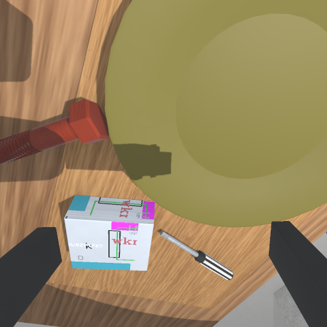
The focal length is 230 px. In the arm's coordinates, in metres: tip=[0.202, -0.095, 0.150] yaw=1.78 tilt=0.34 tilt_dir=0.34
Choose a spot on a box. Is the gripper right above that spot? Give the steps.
Box: at (110, 232)
Where the gripper would land: (165, 133)
Offset right in the picture ~ -0.062 m
Offset up in the picture ~ -0.095 m
Picture right, in the arm's axes = (cos(yaw), sin(yaw)) = (cos(1.78), sin(1.78)) = (-0.208, 0.978)
Picture up, in the arm's axes = (-sin(yaw), cos(yaw)) = (-0.978, -0.208)
Move = offset right * picture right + offset up * picture up = -0.062 * (-0.208, 0.978) + (-0.095) * (-0.978, -0.208) = (0.106, -0.041) m
Goal = tip + move = (0.202, -0.095) + (0.106, -0.041) = (0.308, -0.136) m
Length of the move = sqrt(0.106**2 + (-0.041)**2) = 0.114 m
Lined up (within 0.02 m)? 0.114 >= 0.02, so no
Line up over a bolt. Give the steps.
Bolt: at (45, 137)
Where the gripper would land: (165, 133)
Offset right in the picture ~ -0.094 m
Offset up in the picture ~ 0.011 m
Picture right, in the arm's axes = (cos(yaw), sin(yaw)) = (cos(1.78), sin(1.78)) = (-0.208, 0.978)
Picture up, in the arm's axes = (-sin(yaw), cos(yaw)) = (-0.978, -0.208)
Move = offset right * picture right + offset up * picture up = -0.094 * (-0.208, 0.978) + 0.011 * (-0.978, -0.208) = (0.009, -0.094) m
Goal = tip + move = (0.202, -0.095) + (0.009, -0.094) = (0.211, -0.189) m
Length of the move = sqrt(0.009**2 + (-0.094)**2) = 0.094 m
Already lined up (within 0.02 m)? 0.094 >= 0.02, so no
